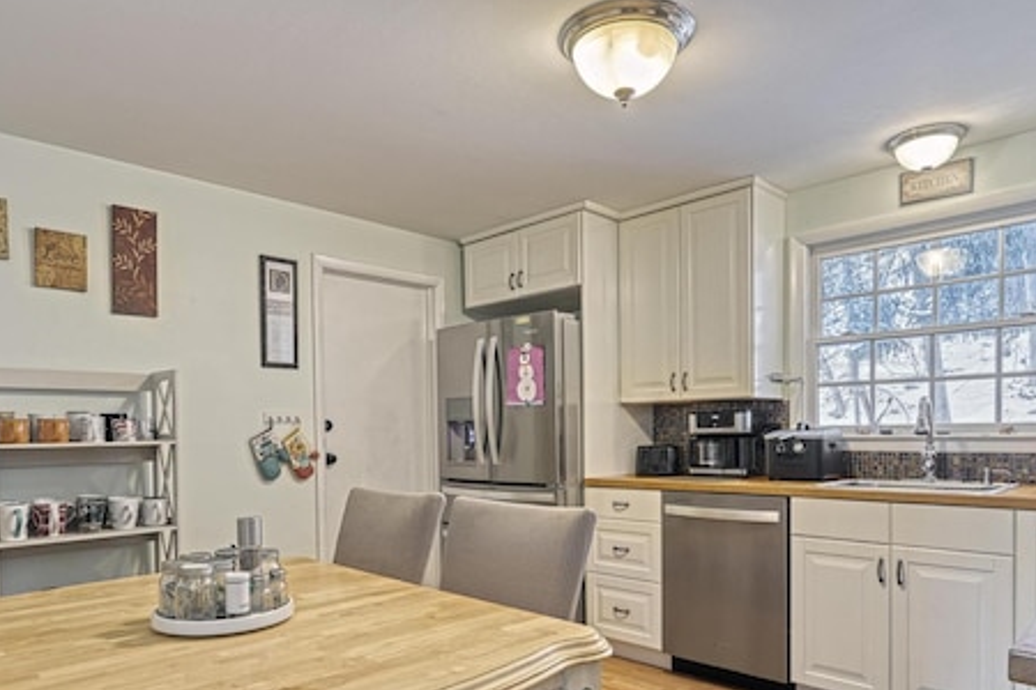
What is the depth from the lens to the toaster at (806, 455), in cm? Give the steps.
Opposite edges: (765, 454), (848, 454)
Physical size across the view ≈ 36.0 cm
Apparent size = 848 - 765 = 83 px
Focal length ≈ 700 px
Distance from the camera = focal length × physical size / apparent size = 700 × 36.0 / 83 = 303.6 cm
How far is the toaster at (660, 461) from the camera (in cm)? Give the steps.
Opposite edges: (634, 459), (680, 459)
Physical size across the view ≈ 23.8 cm
Apparent size = 680 - 634 = 46 px
Distance from the camera = focal length × physical size / apparent size = 700 × 23.8 / 46 = 362.2 cm
